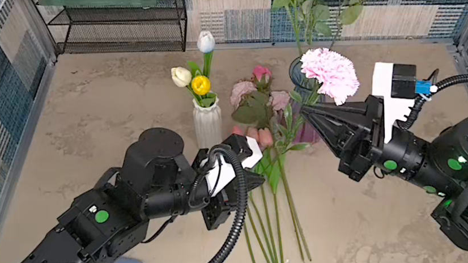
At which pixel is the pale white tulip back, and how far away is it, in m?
(206, 43), 0.814 m
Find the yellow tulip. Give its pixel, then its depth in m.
(201, 85), 0.737 m
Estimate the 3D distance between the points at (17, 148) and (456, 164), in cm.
101.4
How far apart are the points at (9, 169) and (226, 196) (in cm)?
71.7
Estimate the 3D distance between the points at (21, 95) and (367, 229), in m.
0.91
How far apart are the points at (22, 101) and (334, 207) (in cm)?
82.4
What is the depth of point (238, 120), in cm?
105.3
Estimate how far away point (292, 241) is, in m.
0.88
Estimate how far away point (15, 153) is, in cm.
107.7
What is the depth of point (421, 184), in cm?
53.0
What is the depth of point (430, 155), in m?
0.50
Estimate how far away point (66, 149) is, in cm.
102.5
